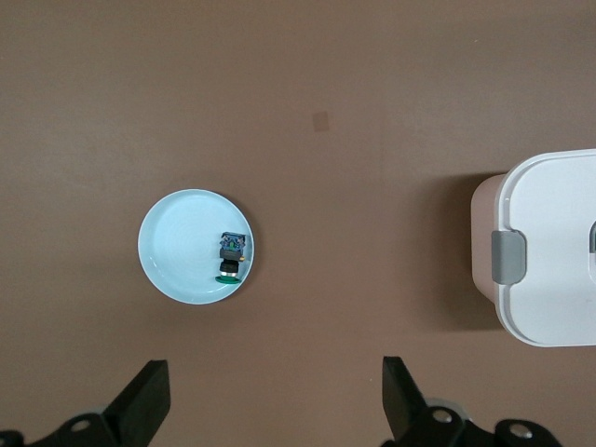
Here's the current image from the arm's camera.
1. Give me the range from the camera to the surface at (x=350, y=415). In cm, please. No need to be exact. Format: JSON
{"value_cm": 61}
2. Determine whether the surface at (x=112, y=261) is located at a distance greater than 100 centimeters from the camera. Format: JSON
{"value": false}
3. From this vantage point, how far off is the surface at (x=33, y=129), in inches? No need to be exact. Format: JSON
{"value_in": 22}
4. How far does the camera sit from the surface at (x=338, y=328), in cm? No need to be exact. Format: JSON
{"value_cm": 60}
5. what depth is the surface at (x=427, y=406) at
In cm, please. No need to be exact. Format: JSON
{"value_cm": 11}
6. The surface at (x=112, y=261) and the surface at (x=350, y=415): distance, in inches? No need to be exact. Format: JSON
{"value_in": 19}
